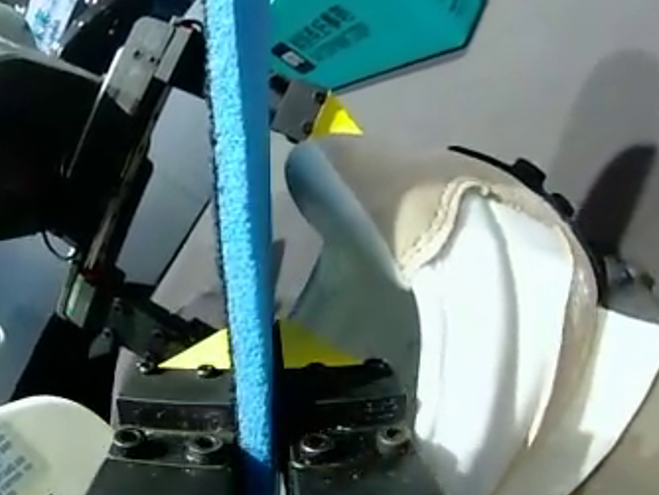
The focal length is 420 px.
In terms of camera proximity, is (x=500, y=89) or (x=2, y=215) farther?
(x=500, y=89)

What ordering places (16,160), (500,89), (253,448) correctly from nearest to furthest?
(253,448) → (16,160) → (500,89)

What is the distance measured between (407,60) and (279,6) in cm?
14.4

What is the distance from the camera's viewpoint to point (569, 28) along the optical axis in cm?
19.9

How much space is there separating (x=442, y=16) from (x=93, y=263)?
295 mm

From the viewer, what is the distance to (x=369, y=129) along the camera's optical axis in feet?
1.240

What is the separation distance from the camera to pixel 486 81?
0.255 meters

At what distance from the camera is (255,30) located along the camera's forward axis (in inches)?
2.26

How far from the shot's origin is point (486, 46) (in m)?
0.273

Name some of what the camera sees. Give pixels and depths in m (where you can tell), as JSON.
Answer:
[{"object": "insole", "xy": [239, 18], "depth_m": 0.056}, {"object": "shoe", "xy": [490, 310]}]

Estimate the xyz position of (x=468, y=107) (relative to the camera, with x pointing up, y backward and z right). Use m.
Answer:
(0.090, -0.262, 0.097)

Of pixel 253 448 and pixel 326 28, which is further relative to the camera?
pixel 326 28

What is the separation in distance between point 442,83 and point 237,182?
0.289m

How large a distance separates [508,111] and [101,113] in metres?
0.216

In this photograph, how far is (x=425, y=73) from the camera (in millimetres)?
338

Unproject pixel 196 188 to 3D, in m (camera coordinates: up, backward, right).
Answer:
(0.351, -2.427, -0.804)

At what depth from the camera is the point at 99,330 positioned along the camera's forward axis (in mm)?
172

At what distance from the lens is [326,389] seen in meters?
0.086
